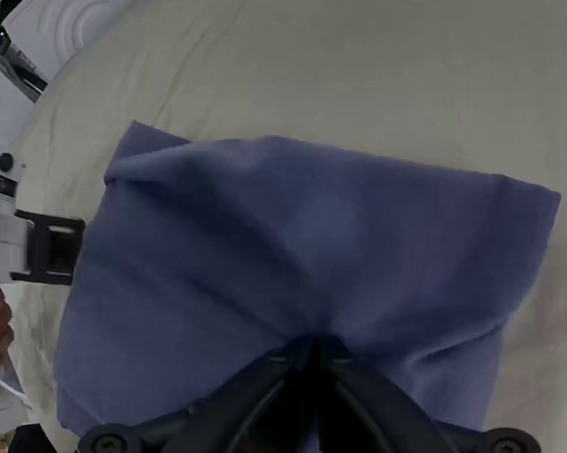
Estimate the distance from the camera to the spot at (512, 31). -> It's about 13.9 centimeters away.
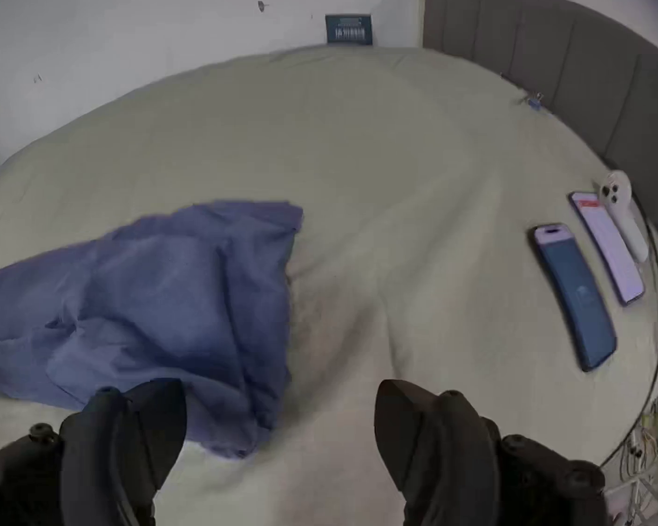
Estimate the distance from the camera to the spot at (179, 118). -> It's about 37.5 centimeters away.
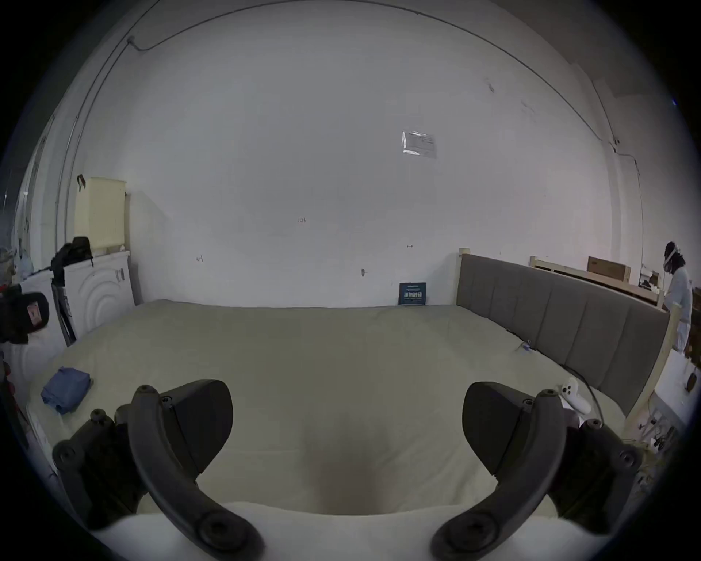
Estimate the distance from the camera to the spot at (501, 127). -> It's about 103.7 centimeters away.
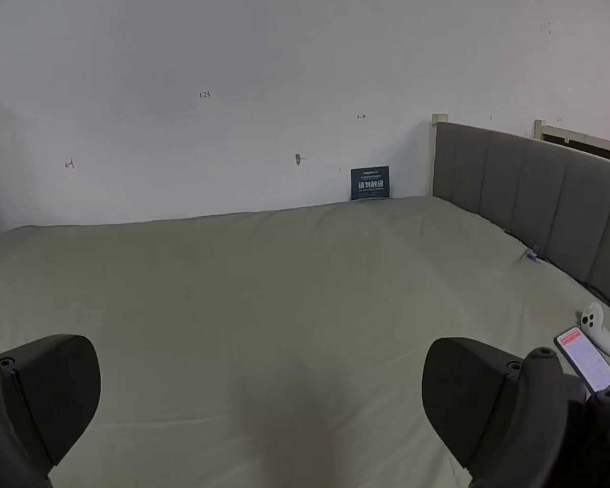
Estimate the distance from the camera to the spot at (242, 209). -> It's about 115.2 centimeters away.
